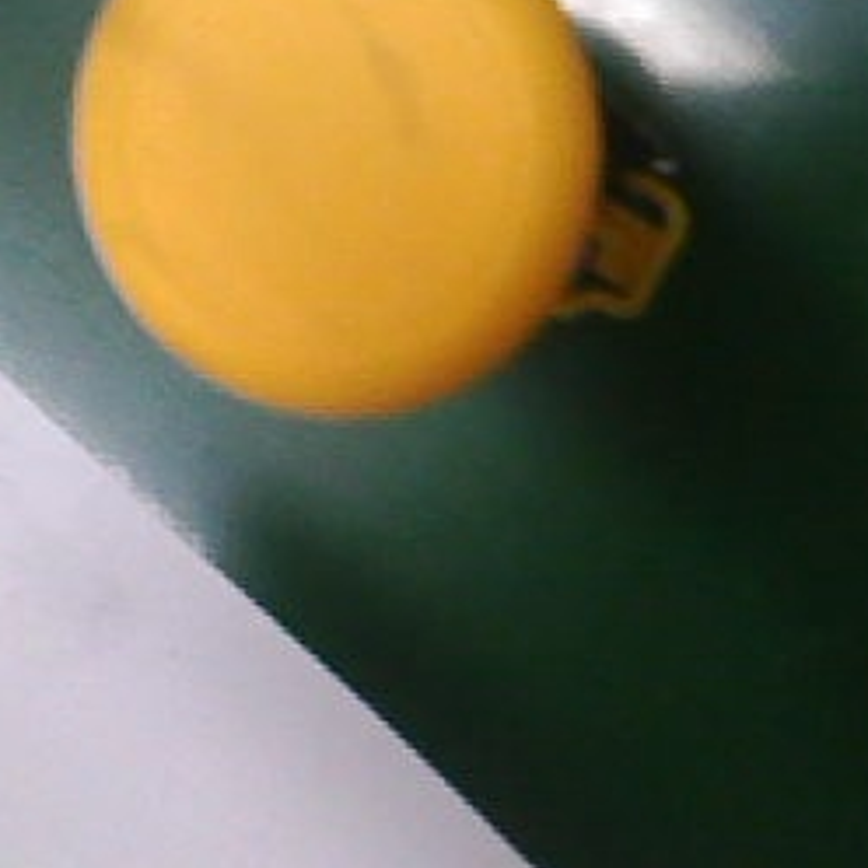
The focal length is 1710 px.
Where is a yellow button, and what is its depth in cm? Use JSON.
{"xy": [334, 92], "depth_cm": 9.5}
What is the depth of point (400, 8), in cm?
9.4
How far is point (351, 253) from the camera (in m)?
0.096
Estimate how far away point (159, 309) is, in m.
0.100
